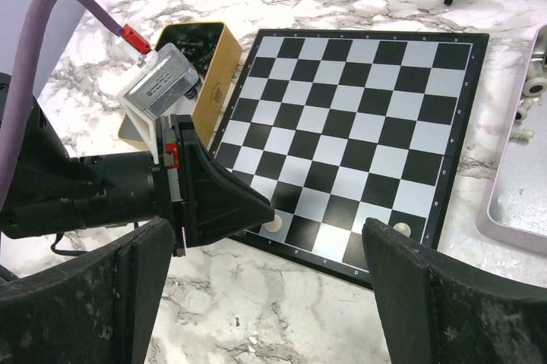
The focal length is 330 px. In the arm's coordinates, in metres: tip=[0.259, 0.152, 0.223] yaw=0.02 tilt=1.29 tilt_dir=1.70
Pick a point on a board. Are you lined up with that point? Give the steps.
Board: pixel (341, 130)
Where the gripper would land if lowered straight down: (346, 274)
Error right in the image ≈ 0.009 m
Error up in the image ≈ 0.153 m
Image right, in the arm's axes = (cos(yaw), sin(yaw)) = (cos(0.02), sin(0.02)) = (1.000, 0.020)
Image up, in the arm's axes = (-sin(yaw), cos(yaw)) = (-0.020, 1.000)
Move = error right × image right + error up × image up = 0.009 × (1.000, 0.020) + 0.153 × (-0.020, 1.000) = (0.006, 0.153) m
New position = tip + move = (0.259, 0.152) + (0.006, 0.153) = (0.265, 0.305) m
Distance to move = √(0.006² + 0.153²) = 0.153 m
Lined up (within 0.02 m)? 0.153 ≥ 0.02, so no
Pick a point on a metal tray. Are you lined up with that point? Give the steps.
Metal tray: pixel (538, 212)
Where the gripper would land if lowered straight down: (346, 274)
Error right in the image ≈ 0.169 m
Error up in the image ≈ 0.045 m
Image right, in the arm's axes = (cos(yaw), sin(yaw)) = (cos(0.02), sin(0.02)) = (1.000, 0.020)
Image up, in the arm's axes = (-sin(yaw), cos(yaw)) = (-0.020, 1.000)
Move = error right × image right + error up × image up = 0.169 × (1.000, 0.020) + 0.045 × (-0.020, 1.000) = (0.168, 0.048) m
New position = tip + move = (0.259, 0.152) + (0.168, 0.048) = (0.427, 0.200) m
Distance to move = √(0.168² + 0.048²) = 0.175 m
Lined up (within 0.02 m)? 0.175 ≥ 0.02, so no
